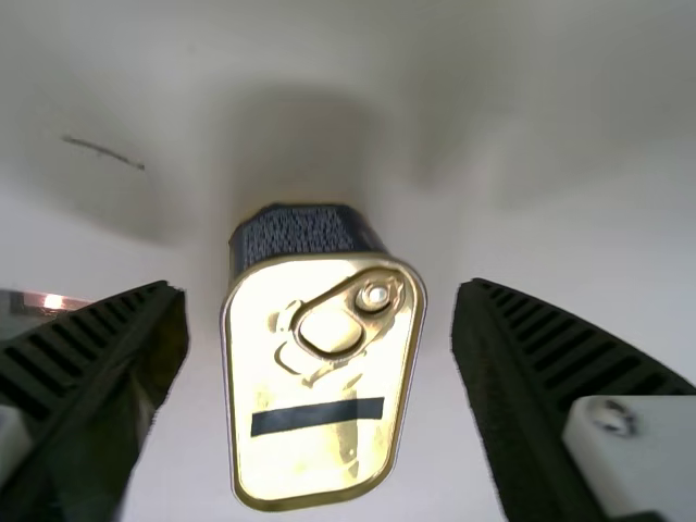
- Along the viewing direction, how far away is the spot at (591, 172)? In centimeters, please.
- 16.3 centimeters
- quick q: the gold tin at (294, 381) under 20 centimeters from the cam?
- yes
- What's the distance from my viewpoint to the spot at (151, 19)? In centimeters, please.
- 11.1 centimeters
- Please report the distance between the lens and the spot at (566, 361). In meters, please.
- 0.081 meters
